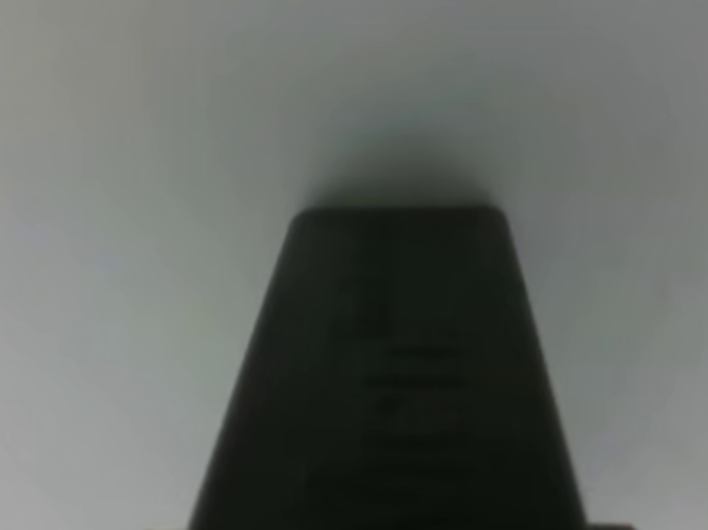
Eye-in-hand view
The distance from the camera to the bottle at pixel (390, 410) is 4.5 in.
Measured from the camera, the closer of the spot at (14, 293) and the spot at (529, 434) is the spot at (529, 434).
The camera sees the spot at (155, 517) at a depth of 8.0 in.
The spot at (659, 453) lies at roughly 7.5 in from the camera.
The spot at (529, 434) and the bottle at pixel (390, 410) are 0.5 in apart.
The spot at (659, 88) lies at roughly 6.7 in from the camera.
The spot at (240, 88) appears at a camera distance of 6.9 in.
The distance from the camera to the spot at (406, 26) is 6.7 in.
